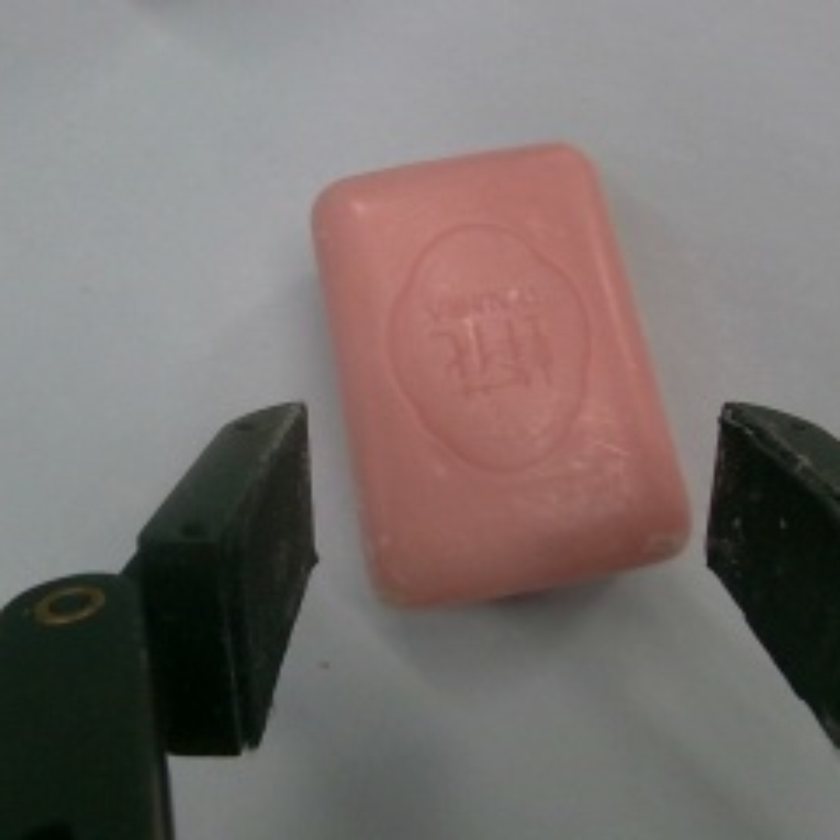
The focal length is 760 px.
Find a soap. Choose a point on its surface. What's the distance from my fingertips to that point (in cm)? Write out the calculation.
Where the fingertips would meet: at (513, 463), depth ~ 11.2 cm
Soap: at (512, 449), depth ~ 11.8 cm
Ahead = object depth - fingertip depth = 11.8 - 11.2 = 0.6 cm
Right of the fingertips ~ 0.0 cm
Down from the fingertips ~ -0.2 cm
Straight-line distance = sqrt(ahead**2 + right**2 + down**2) = sqrt(0.6**2 + 0.0**2 + (-0.2)**2) = 0.6 cm
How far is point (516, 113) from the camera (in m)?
0.165
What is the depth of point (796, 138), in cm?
16.1
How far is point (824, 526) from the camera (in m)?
0.076
